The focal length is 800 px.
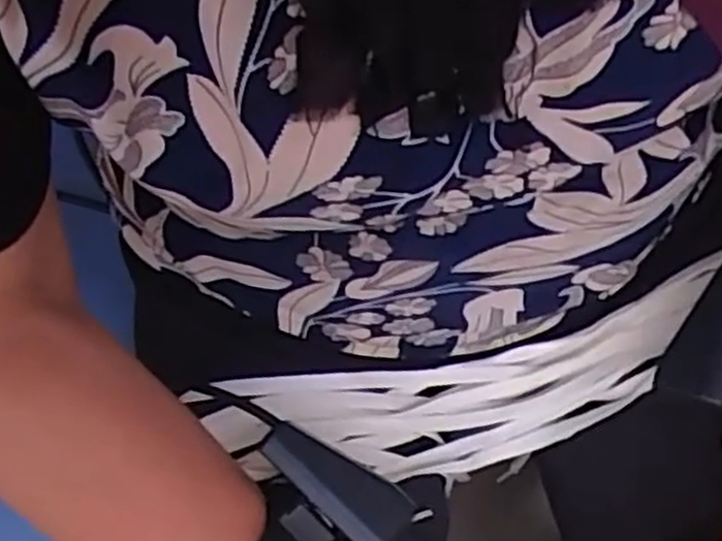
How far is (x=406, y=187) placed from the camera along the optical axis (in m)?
0.299

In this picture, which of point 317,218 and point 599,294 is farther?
point 599,294

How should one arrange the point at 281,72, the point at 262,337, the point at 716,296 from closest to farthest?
1. the point at 281,72
2. the point at 716,296
3. the point at 262,337

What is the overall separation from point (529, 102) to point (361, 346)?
16.1 centimetres

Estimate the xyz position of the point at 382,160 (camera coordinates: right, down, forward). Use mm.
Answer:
(8, -40, 291)

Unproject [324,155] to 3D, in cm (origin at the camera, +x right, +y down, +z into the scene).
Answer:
(-1.3, -4.1, 28.2)

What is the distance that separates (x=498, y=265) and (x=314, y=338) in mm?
96

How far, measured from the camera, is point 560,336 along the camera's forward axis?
1.361ft

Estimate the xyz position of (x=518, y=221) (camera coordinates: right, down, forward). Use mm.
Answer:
(68, -21, 351)

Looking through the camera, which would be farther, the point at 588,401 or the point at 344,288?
the point at 588,401

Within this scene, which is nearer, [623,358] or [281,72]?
[281,72]

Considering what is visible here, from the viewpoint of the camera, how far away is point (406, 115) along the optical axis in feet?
0.931

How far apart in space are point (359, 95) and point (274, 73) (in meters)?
0.032

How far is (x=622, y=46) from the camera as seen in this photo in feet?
0.866

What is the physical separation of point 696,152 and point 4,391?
1.028ft

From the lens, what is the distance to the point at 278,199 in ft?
0.984

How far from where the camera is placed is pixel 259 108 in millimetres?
259

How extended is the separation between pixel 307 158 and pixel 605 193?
144mm

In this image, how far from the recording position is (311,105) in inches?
10.49

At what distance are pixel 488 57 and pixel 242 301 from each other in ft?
0.586

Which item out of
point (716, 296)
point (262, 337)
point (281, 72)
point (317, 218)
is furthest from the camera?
point (262, 337)

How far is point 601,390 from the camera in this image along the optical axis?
1.351 feet

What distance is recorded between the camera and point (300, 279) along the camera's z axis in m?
0.361
